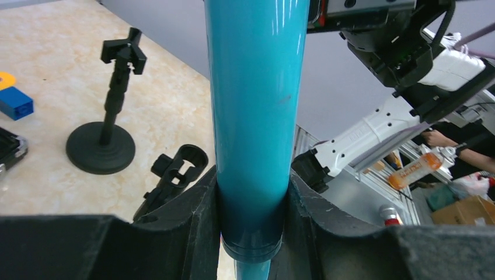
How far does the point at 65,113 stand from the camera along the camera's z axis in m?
0.464

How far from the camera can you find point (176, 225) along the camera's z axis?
6.5 centimetres

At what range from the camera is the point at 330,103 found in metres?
0.789

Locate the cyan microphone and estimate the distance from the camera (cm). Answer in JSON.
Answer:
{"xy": [257, 117], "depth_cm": 8.7}

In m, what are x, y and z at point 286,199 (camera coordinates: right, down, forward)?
(0.016, 0.027, 0.115)

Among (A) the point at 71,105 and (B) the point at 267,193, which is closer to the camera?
(B) the point at 267,193

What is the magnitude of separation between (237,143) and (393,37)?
207 millimetres

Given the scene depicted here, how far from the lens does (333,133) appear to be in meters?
0.851

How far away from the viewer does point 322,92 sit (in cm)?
77.5

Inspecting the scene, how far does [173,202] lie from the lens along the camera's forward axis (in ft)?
0.299

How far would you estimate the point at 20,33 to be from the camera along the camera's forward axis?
20.46 inches

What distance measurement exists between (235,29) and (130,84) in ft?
1.961

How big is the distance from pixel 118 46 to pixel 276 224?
0.308m

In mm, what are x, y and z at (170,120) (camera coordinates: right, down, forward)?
(-190, -44, 587)

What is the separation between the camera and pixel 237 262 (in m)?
0.129

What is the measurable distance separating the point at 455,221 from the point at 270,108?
10.381 ft

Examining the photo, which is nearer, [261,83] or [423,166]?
[261,83]

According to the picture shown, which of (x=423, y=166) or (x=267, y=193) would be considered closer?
(x=267, y=193)
